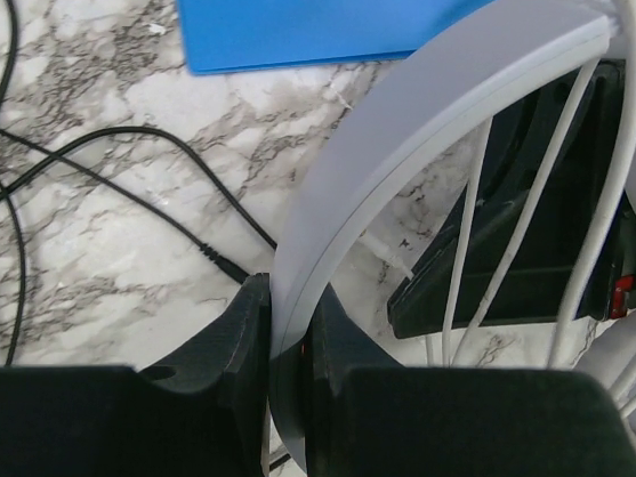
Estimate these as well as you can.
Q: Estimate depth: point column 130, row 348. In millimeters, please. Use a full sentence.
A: Point column 130, row 348 is at a depth of 251 mm.
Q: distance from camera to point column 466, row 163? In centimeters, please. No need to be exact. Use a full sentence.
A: Point column 466, row 163 appears at a camera distance of 30 cm.
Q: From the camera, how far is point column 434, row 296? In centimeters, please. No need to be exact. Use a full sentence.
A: Point column 434, row 296 lies at roughly 19 cm from the camera.
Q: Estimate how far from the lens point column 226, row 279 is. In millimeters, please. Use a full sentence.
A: Point column 226, row 279 sits 263 mm from the camera.
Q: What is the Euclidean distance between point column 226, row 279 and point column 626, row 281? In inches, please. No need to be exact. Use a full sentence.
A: Point column 626, row 281 lies at a distance from point column 226, row 279 of about 8 in.
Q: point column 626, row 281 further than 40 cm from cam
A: No.
